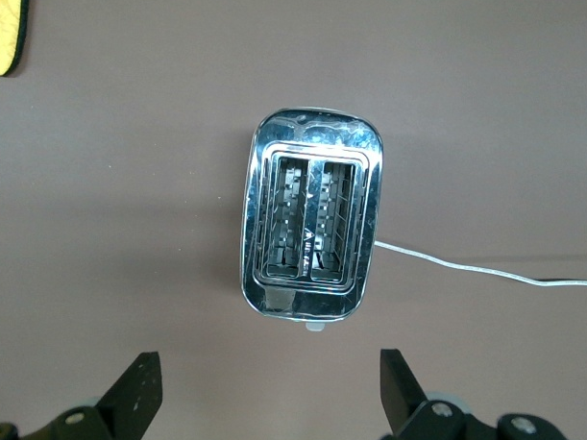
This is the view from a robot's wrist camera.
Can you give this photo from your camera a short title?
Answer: Two-slot toaster seen from above
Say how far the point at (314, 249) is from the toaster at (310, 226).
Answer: It's about 59 mm.
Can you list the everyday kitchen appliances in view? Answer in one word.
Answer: Toaster
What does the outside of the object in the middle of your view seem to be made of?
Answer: Shiny, chrome-like metal
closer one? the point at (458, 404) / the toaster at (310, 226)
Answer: It's the toaster at (310, 226).
